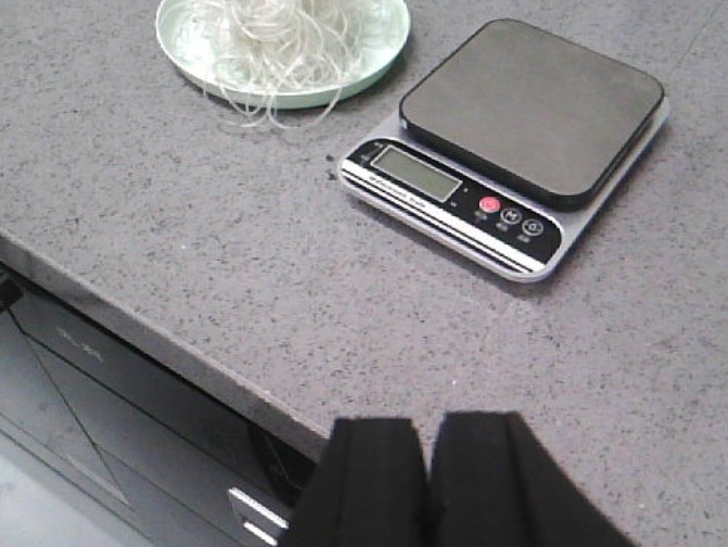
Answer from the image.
**Question:** Which vertical rule-of-thirds line is the scale near (506, 149) nearer to: left or right?
**Answer:** right

**Question:** With x growing to the right, is centre_x minus the scale near (506, 149)'s x greater than zero?
**Answer:** no

